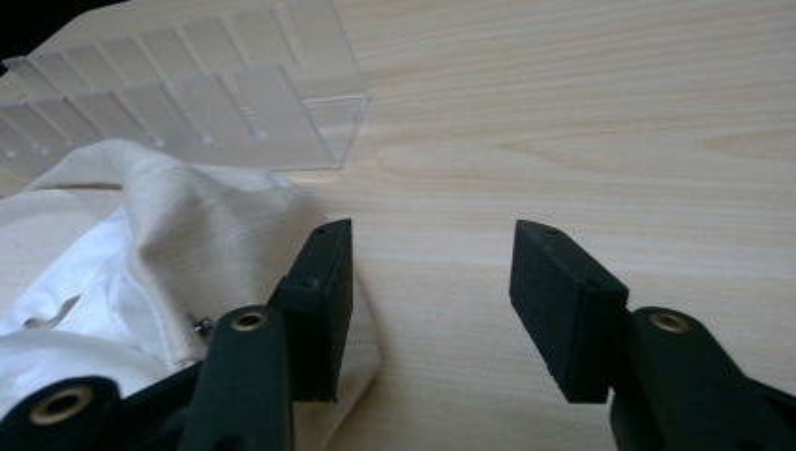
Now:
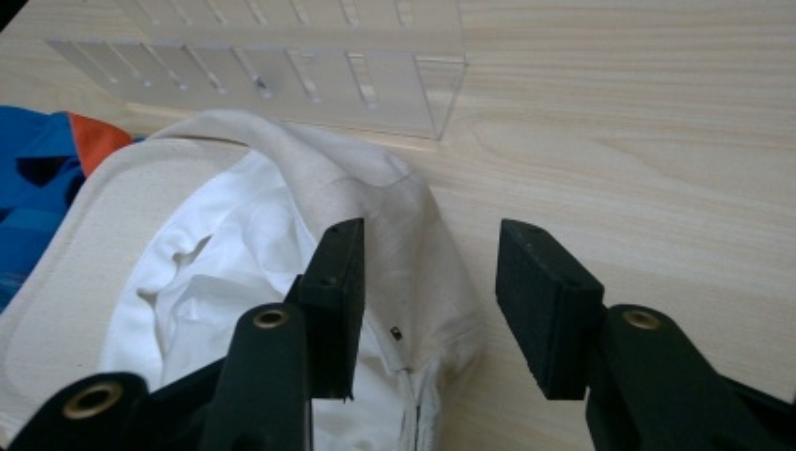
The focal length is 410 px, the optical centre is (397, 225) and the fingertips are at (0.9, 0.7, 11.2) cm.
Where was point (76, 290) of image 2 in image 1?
out of view
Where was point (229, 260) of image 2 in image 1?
[97, 319]
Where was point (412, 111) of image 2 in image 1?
[301, 136]
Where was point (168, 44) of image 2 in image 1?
[50, 98]
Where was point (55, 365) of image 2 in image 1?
out of view
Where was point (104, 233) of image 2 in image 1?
out of view
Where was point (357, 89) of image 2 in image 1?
[238, 113]
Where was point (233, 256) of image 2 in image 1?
[101, 314]
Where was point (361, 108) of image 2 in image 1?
[252, 140]
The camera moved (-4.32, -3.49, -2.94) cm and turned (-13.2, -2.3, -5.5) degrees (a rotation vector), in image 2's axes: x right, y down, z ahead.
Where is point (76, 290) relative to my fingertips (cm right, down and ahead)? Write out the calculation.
Match in image 1: out of view, so can't triangulate
Estimated depth ≈ 25.7 cm
Right of the camera ≈ -20.4 cm
Down from the camera ≈ 4.1 cm
From the fingertips = (right, down, depth) − fingertips = (-20.4, 4.1, 25.7) − (0.9, 0.7, 11.2) = (-21.3, 3.4, 14.5) cm
Between the fingers? no
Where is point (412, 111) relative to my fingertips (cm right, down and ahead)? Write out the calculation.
Match in image 1: (301, 136)
Lens distortion: small
With the camera's turn undone = (301, 136) rotated by (13.2, 2.3, 5.5) degrees = (325, 22)
Shift in y = 22 − 111 = -89 px
Pixels from centre = 22 − 225 = -203 px
Depth = (focal length × move down − pixels from centre × move ahead) ÷ shift = (410 × (-3.49) − (-203) × (-2.94)) ÷ (-89) = (-1430.9 − 596.82) ÷ (-89) = -2027.72 ÷ (-89) = 22.8 cm
Right of the camera = (x − centre x) × depth ÷ focal length = (412 − 397) × 22.8 ÷ 410 = 0.8 cm
Down from the camera = (y − centre y) × depth ÷ focal length = (111 − 225) × 22.8 ÷ 410 = -6.3 cm
From the fingertips = (right, down, depth) − fingertips = (0.8, -6.3, 22.8) − (0.9, 0.7, 11.2) = (-0.1, -7.0, 11.6) cm
Between the fingers? no
